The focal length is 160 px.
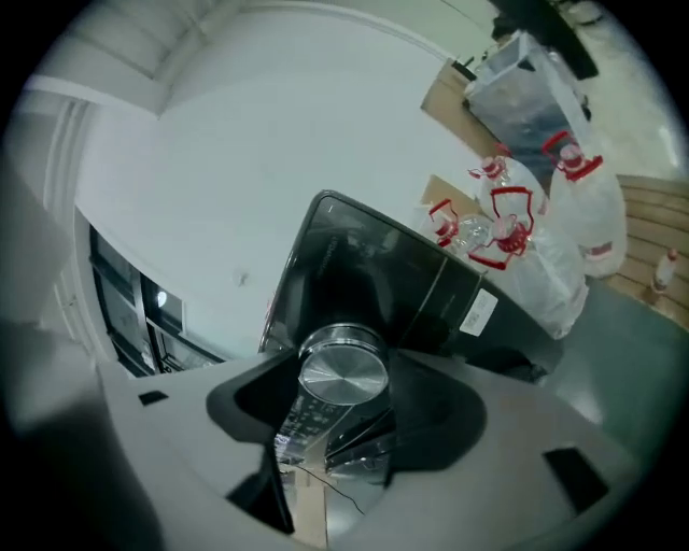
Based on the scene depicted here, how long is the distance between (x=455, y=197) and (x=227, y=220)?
123.9 centimetres

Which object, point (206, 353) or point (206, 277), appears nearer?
point (206, 277)

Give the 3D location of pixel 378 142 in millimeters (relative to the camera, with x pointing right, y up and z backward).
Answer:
(166, 650, -668)

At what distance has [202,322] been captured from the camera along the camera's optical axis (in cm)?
130.9

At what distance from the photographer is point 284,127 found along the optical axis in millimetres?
611

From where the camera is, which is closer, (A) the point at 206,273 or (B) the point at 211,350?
(A) the point at 206,273

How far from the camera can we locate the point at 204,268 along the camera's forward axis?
2.713ft

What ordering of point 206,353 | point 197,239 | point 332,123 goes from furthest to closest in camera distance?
point 206,353 → point 197,239 → point 332,123

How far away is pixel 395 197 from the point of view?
76.1 centimetres

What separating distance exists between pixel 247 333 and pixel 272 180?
0.99 metres

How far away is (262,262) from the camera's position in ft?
2.76

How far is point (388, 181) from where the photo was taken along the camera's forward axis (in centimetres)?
73.6

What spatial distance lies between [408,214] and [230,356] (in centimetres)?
214.5

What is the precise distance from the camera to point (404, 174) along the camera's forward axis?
72.4cm

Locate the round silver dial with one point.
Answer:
[342,368]

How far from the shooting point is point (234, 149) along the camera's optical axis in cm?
61.8

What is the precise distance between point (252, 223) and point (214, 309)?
671 mm

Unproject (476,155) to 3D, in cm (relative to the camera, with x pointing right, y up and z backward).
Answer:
(79.2, 71.1, -68.3)
